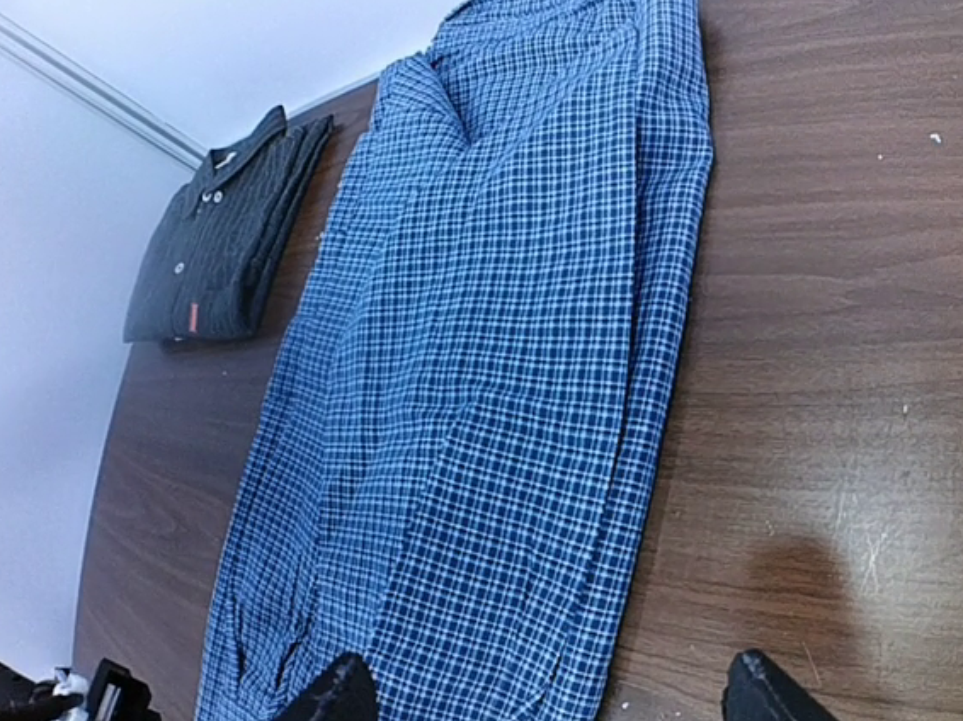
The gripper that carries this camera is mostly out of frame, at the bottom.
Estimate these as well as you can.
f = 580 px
Prompt: lateral offset of the blue cloth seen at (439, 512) from the gripper fingers? Tell me briefly.
Response: Maybe 47 mm to the left.

Prompt: After a 60 mm push forward along its pointing axis, is the end effector still shy of the blue cloth? True or false?
Response: true

